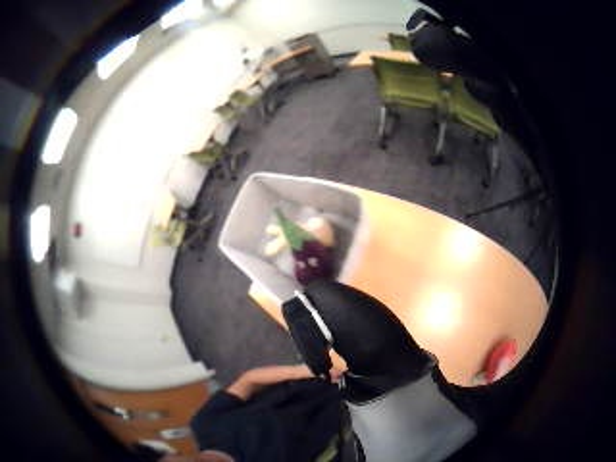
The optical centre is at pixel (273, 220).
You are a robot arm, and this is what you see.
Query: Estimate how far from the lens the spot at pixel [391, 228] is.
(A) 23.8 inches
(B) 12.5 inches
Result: (B) 12.5 inches
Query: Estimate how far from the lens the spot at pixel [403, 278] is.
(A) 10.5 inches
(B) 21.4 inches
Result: (A) 10.5 inches
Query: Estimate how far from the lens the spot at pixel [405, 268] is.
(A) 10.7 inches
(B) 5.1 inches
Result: (A) 10.7 inches
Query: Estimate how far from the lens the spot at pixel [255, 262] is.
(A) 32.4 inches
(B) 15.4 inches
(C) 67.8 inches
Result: (B) 15.4 inches
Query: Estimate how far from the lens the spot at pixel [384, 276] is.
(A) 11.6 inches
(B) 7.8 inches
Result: (A) 11.6 inches
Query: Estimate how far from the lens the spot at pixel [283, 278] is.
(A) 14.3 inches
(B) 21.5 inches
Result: (A) 14.3 inches
